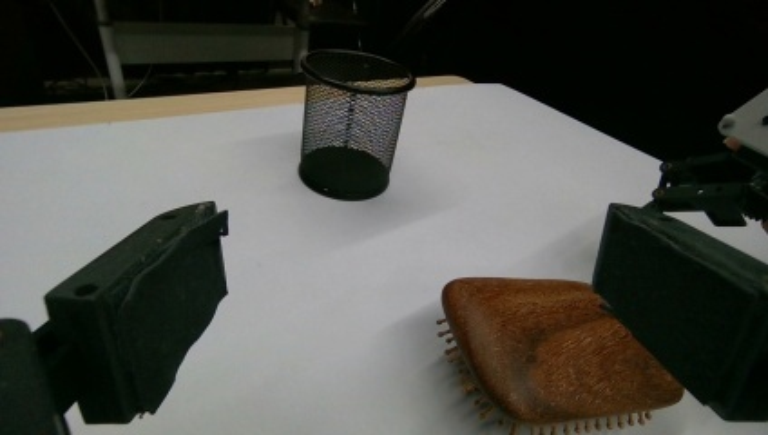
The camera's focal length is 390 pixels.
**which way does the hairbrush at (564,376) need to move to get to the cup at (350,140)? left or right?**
left

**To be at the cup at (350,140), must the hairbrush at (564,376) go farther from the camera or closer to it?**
farther

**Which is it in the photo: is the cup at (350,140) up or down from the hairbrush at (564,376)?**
up

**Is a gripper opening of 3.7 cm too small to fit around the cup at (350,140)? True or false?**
True.

